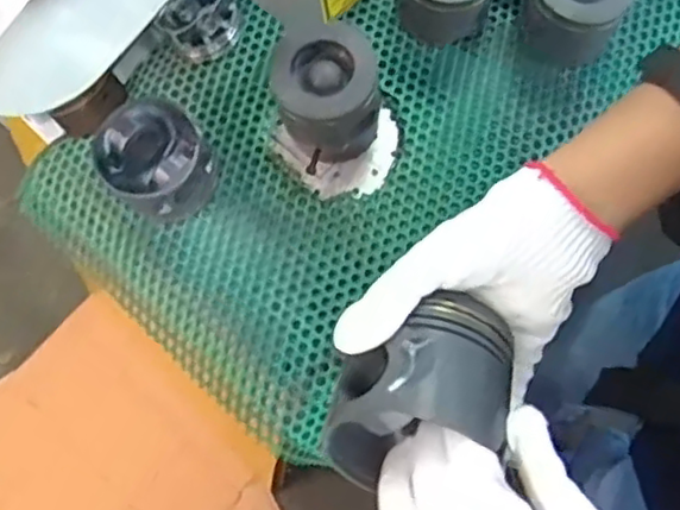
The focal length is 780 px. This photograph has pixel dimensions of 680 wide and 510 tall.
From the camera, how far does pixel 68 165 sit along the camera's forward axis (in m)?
0.728

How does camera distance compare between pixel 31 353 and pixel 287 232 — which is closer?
pixel 287 232

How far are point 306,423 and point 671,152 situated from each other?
0.385 m

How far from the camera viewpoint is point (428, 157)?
704 millimetres

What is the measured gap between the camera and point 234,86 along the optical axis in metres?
0.741

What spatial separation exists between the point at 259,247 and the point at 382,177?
0.128 meters

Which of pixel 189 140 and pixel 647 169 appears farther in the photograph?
pixel 189 140

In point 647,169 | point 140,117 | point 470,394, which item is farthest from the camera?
point 140,117

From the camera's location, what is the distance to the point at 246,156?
0.718 meters

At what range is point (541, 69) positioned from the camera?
718 millimetres

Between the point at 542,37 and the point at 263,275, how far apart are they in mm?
345

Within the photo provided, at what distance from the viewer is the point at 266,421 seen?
664 mm

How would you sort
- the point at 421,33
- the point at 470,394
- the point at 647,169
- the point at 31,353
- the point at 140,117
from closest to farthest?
1. the point at 470,394
2. the point at 647,169
3. the point at 140,117
4. the point at 421,33
5. the point at 31,353

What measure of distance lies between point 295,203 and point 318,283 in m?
0.078

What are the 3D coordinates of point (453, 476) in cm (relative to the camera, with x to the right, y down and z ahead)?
(5.3, 10.2, 36.3)

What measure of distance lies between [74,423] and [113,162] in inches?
36.67

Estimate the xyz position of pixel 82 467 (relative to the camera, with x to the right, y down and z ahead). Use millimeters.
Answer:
(-464, 382, 1444)

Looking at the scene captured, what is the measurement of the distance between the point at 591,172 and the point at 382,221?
0.966 ft

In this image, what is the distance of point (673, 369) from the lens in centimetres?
52.4

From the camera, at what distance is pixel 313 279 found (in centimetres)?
68.4

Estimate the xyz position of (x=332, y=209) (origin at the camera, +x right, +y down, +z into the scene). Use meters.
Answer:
(-0.007, -0.041, 0.702)

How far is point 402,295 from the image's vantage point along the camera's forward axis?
1.288ft

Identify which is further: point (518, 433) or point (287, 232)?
point (287, 232)
